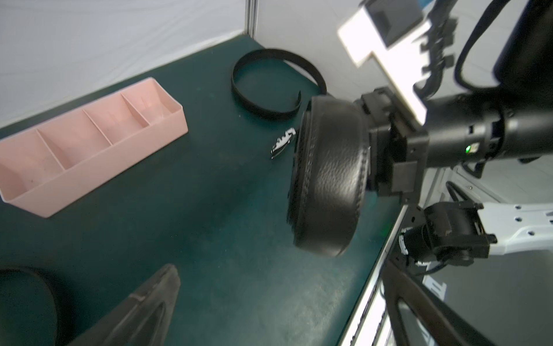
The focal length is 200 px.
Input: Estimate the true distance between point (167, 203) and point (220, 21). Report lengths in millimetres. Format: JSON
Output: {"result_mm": 564}
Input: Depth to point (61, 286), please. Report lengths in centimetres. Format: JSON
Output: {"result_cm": 29.2}
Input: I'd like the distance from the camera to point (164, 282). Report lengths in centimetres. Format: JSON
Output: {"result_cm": 7.9}
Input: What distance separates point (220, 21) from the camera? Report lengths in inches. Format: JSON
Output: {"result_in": 24.2}
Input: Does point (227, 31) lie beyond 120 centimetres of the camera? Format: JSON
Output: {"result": false}
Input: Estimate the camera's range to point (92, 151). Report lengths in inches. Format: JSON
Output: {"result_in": 15.6}
